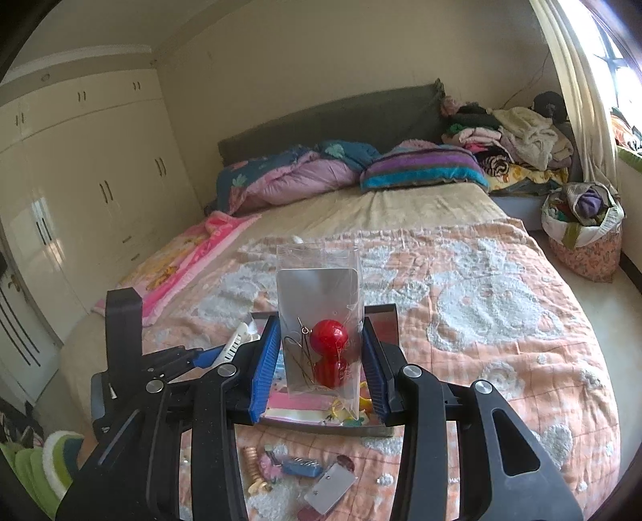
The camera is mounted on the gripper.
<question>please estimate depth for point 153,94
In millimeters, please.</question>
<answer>1992 mm.</answer>
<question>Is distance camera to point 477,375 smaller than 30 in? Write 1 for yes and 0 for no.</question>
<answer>1</answer>
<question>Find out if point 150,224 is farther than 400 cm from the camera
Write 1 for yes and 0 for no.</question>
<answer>0</answer>
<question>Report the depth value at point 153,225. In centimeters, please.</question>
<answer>222.5 cm.</answer>
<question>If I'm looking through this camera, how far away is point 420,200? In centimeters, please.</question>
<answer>91.6 cm.</answer>
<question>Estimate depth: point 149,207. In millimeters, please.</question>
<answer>2165 mm.</answer>
